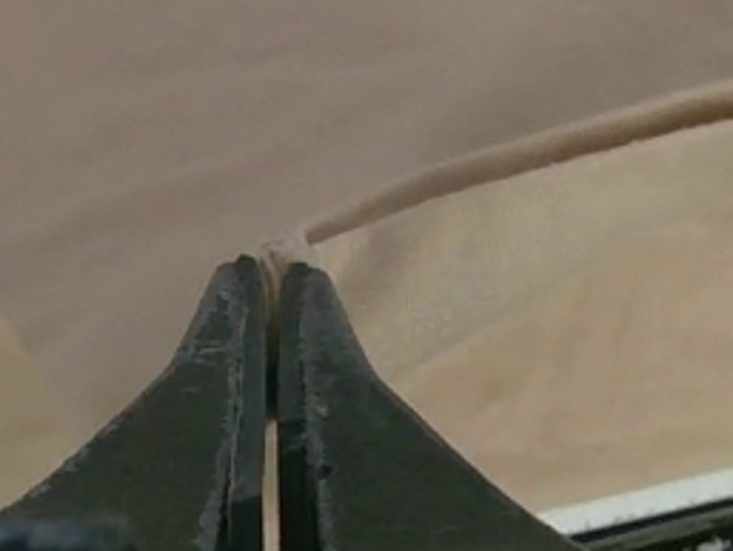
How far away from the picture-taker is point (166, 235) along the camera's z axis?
0.319 meters

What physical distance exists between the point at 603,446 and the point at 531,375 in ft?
0.112

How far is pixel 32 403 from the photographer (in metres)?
0.326

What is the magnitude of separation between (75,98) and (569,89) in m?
0.135

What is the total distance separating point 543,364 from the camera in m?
0.372

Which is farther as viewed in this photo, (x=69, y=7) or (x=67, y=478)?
(x=69, y=7)

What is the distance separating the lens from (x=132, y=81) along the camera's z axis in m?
0.316

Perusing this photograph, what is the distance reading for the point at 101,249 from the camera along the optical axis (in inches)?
12.40

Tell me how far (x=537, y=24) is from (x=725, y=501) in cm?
16.6

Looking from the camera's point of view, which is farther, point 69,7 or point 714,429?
point 714,429

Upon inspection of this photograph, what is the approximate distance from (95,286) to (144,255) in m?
0.015

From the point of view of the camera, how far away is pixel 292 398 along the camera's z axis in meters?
0.103

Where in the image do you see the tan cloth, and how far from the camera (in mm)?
(280, 24), 325 mm

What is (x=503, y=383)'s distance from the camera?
369mm

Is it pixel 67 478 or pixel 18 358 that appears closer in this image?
pixel 67 478

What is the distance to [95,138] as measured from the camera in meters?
0.314

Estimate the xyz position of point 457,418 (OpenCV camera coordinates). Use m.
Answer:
(0.026, 0.041, 0.367)

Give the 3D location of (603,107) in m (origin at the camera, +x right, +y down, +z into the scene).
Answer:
(0.065, -0.047, 0.346)
